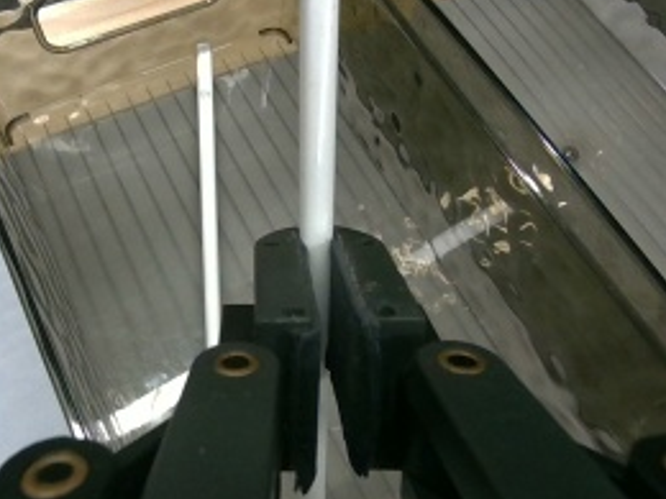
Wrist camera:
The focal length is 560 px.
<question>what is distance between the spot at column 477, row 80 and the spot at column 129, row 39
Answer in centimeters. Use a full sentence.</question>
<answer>The 3D distance between the spot at column 477, row 80 and the spot at column 129, row 39 comes to 15.3 cm.</answer>
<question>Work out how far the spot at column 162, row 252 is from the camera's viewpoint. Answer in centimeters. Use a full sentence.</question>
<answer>The spot at column 162, row 252 is at a depth of 22.8 cm.</answer>
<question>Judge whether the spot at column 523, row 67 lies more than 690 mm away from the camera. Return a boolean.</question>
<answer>False</answer>
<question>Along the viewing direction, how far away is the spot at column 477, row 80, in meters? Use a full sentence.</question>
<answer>The distance between the lens and the spot at column 477, row 80 is 0.196 m.</answer>
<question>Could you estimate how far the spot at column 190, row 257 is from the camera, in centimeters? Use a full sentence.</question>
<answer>The spot at column 190, row 257 appears at a camera distance of 23.0 cm.</answer>
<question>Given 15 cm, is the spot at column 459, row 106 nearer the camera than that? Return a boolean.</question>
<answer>False</answer>
